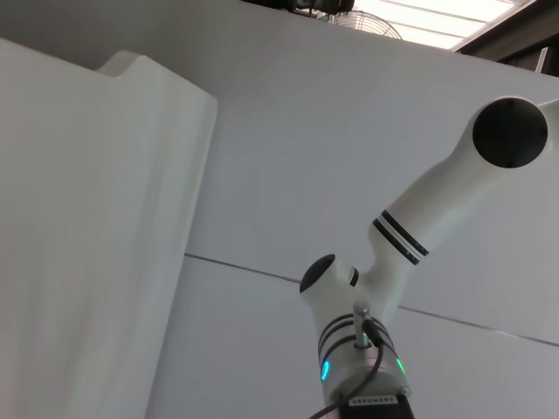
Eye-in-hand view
Of the surface at x=211, y=327 and the surface at x=145, y=293, the more remote from the camera is the surface at x=211, y=327.
A straight line from the surface at x=211, y=327 to the surface at x=260, y=101 would be 13.9 in long.
The Euclidean distance from the surface at x=327, y=133 to the surface at x=64, y=132 measures 20.6 in.
The estimated depth of the surface at x=327, y=133 from the camera is 30.6 in.
As the crow flies, the surface at x=168, y=307 to the surface at x=208, y=256 is 3.8 in.
As far as I can tell, the surface at x=208, y=256 is 31.7 in from the camera.
